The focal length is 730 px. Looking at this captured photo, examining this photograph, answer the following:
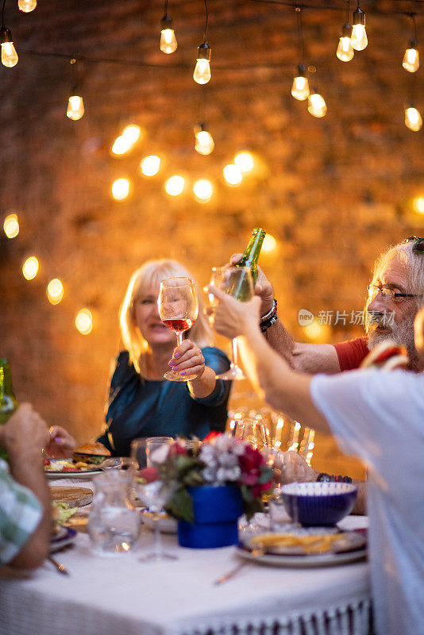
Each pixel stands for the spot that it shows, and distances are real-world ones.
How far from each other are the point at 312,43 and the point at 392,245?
125 centimetres

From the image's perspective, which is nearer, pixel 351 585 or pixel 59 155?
pixel 351 585

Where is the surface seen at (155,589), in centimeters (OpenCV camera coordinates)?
(-9, 43, 116)

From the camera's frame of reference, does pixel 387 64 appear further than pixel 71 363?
No

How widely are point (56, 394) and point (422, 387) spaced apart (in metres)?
3.88

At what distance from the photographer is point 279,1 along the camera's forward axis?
13.6ft

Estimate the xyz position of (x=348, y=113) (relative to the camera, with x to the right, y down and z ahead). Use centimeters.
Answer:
(75, -111, 399)

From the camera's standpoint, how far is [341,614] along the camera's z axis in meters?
1.21

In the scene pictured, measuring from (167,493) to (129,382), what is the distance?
5.19ft

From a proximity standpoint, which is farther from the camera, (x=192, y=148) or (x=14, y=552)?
(x=192, y=148)

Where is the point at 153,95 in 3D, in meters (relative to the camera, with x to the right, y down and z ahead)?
(-0.36, -1.37, 4.51)

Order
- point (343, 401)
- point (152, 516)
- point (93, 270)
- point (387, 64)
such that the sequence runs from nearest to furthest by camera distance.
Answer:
1. point (343, 401)
2. point (152, 516)
3. point (387, 64)
4. point (93, 270)

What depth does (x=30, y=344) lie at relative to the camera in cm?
485

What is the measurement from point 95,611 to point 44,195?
4030 millimetres

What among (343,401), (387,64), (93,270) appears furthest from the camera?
(93,270)

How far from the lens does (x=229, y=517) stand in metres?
1.40

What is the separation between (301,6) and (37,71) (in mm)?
1874

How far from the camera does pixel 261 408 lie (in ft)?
13.4

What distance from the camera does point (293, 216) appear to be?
412 cm

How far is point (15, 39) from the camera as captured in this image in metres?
4.94

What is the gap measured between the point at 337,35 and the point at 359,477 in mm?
2410

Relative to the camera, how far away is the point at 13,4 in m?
4.98

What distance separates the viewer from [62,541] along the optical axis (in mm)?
1396
